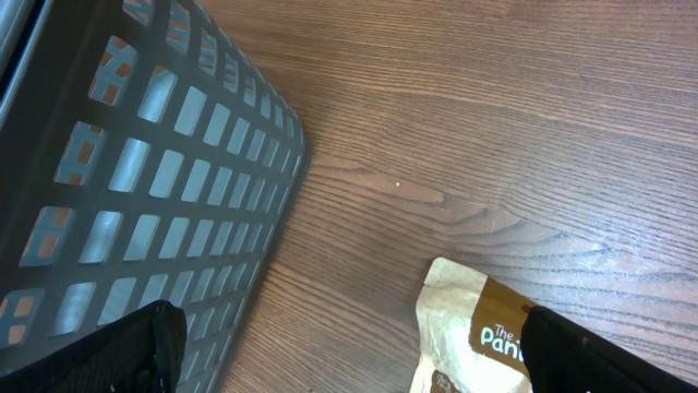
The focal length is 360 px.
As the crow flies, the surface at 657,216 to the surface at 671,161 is 0.04 meters.
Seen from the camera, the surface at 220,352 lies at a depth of 0.32 meters.
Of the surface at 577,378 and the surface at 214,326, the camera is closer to the surface at 577,378.
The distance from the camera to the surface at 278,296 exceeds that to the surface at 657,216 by 0.10 meters.
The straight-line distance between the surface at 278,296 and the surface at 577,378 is 0.32 meters.
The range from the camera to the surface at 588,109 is 0.29 meters.
